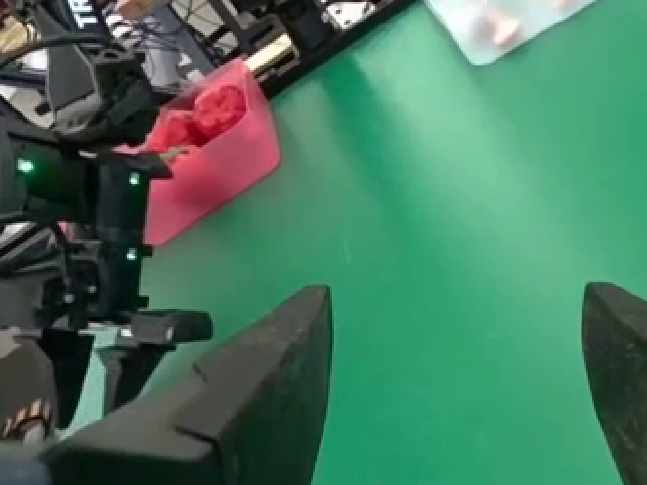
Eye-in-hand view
(1) depth check: the spot at pixel column 481, row 356 vs the spot at pixel column 450, row 145, which is farther
Solution: the spot at pixel column 450, row 145
(2) distance from the spot at pixel column 360, row 8 to the spot at pixel column 69, row 358? Roughly is fine.
Solution: 0.55 meters
(3) Is the spot at pixel column 434, row 468 nearer the camera than the spot at pixel column 360, row 8, or is it the reverse?
Solution: the spot at pixel column 434, row 468
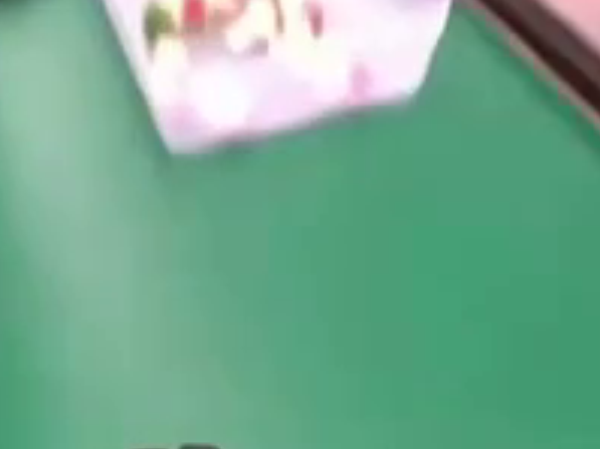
(4) depth check: the spot at pixel column 339, row 281 vs the spot at pixel column 167, row 444, which is farther
Solution: the spot at pixel column 339, row 281
(5) distance from the spot at pixel column 233, row 348 to the spot at pixel column 456, row 429? Roughly is fine.
Solution: 0.12 meters
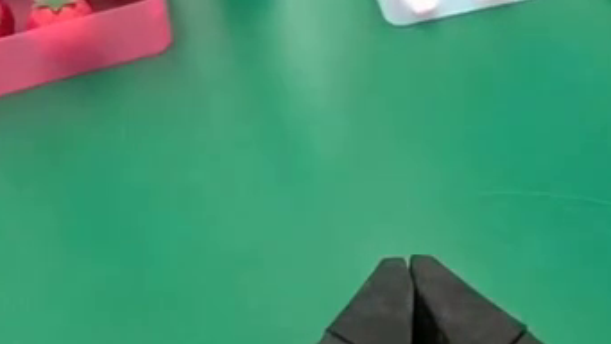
(6) distance from the spot at pixel column 400, row 178 to the spot at pixel column 586, row 47? Roughly is fine.
Solution: 0.23 meters
